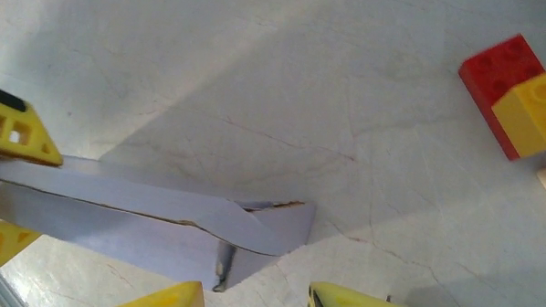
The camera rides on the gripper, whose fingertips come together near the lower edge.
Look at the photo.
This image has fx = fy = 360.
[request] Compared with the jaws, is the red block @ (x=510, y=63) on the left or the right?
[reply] Right
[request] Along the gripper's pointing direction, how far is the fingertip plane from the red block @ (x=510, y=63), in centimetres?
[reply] 13.5 cm
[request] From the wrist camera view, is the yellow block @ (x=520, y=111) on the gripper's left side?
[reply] No
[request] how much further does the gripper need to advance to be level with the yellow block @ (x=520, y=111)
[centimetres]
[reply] 9.6 cm
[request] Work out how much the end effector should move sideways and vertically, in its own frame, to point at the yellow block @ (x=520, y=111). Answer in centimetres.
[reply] Right: 12.7 cm / up: 2.1 cm
